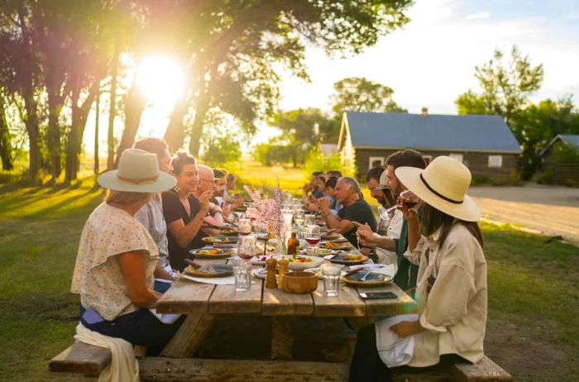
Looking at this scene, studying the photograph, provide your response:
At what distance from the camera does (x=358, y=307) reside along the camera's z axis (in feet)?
10.5

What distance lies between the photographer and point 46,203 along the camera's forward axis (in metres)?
18.7

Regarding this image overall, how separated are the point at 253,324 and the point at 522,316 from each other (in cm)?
322

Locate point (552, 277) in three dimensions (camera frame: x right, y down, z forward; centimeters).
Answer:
(410, 135, 866)

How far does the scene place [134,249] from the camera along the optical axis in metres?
3.29

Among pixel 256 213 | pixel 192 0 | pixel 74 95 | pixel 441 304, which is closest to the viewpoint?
pixel 441 304

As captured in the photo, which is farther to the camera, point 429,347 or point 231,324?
point 231,324

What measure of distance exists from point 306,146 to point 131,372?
7683 centimetres

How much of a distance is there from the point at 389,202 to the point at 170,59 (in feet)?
48.0

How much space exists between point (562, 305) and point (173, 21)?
1438cm

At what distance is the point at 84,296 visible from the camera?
11.5 ft

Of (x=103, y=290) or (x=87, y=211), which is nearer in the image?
(x=103, y=290)

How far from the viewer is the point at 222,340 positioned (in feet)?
18.0

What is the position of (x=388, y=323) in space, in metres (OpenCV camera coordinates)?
(0.60, 0.81, 3.38)

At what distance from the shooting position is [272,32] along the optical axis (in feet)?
67.4

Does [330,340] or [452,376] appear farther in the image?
[330,340]

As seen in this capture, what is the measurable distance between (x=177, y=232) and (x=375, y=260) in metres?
2.18

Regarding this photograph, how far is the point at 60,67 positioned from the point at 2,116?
5559 millimetres

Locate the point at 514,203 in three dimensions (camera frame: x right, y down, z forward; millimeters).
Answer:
(9600, 546, 23641)

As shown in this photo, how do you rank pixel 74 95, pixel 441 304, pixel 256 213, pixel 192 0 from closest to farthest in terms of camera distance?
pixel 441 304
pixel 256 213
pixel 192 0
pixel 74 95

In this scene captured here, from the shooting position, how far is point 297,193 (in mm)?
26094

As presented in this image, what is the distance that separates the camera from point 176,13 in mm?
17359

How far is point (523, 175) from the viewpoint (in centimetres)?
4569
